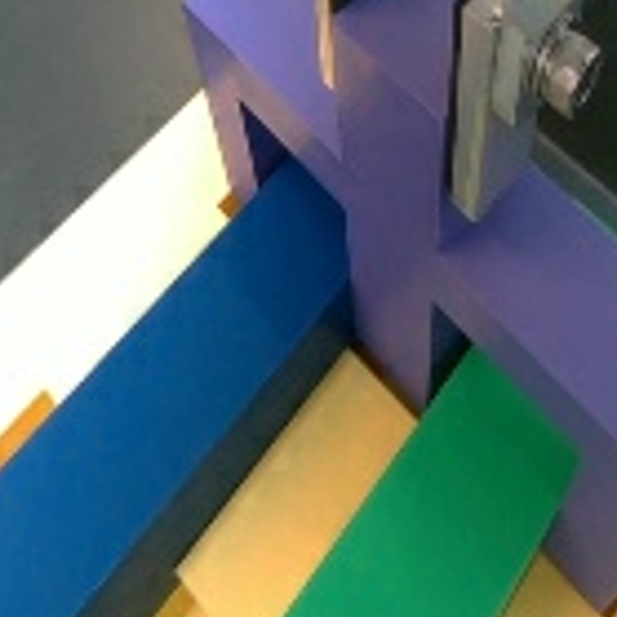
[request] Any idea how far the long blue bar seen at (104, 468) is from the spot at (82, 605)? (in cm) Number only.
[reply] 2.5
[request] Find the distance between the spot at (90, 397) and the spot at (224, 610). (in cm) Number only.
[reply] 5.5
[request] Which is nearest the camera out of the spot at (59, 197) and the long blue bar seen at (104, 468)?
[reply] long blue bar seen at (104, 468)
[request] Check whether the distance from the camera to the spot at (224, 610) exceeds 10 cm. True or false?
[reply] True.
